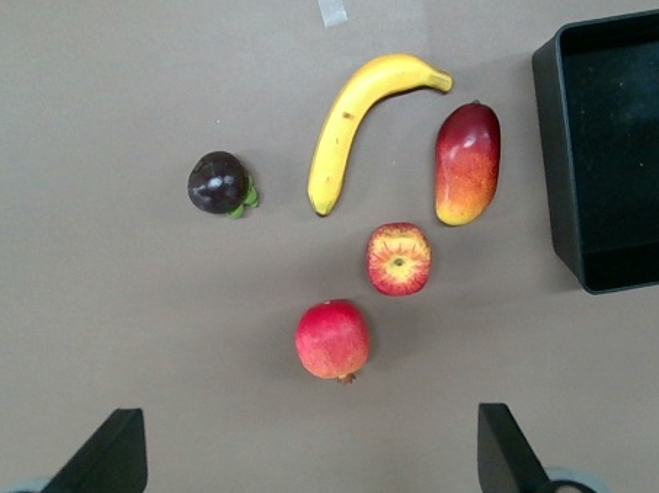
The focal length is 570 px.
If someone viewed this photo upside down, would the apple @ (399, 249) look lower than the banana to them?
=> no
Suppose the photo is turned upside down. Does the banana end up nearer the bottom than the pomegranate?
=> yes
